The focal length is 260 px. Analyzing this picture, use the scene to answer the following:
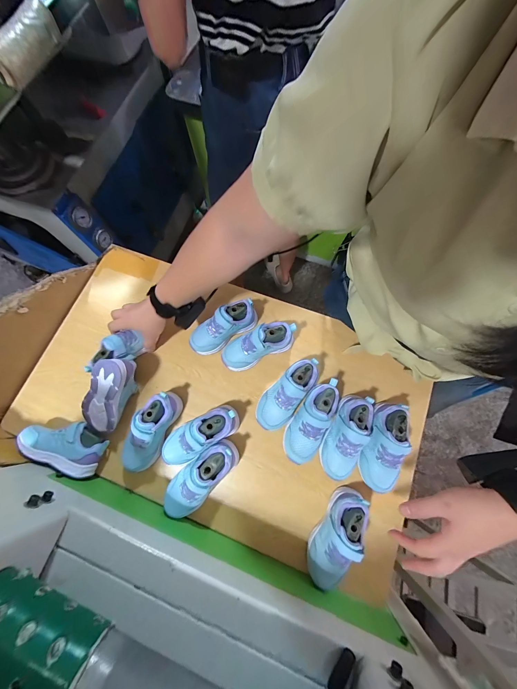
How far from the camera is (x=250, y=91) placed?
570 mm

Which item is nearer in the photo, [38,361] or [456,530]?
[456,530]

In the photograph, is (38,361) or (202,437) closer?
(202,437)

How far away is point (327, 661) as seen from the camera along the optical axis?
1.070 ft

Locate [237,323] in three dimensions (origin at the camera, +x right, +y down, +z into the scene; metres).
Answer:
(-0.042, -0.043, 0.537)

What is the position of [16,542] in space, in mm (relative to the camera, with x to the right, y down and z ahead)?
(-282, 230, 307)

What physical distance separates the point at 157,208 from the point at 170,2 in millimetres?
867

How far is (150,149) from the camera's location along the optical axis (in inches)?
41.91

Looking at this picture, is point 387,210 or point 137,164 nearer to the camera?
point 387,210

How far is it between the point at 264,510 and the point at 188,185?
1.439m

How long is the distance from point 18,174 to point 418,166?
1098mm

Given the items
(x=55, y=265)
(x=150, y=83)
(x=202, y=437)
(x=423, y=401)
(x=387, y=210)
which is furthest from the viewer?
(x=55, y=265)

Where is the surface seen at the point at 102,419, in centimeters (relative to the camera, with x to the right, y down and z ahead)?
(-29.5, 14.2, 50.1)

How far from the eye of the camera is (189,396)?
55.4cm

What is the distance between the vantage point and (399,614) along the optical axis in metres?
0.463

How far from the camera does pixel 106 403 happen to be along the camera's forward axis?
1.616 feet

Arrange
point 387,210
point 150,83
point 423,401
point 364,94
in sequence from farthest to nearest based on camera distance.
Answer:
point 150,83 → point 423,401 → point 387,210 → point 364,94

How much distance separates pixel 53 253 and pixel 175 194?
0.606 meters

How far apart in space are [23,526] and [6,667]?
122mm

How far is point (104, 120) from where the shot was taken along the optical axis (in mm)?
898

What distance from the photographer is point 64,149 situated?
85.0 centimetres

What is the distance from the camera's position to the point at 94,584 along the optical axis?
0.363 metres

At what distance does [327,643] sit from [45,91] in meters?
1.399
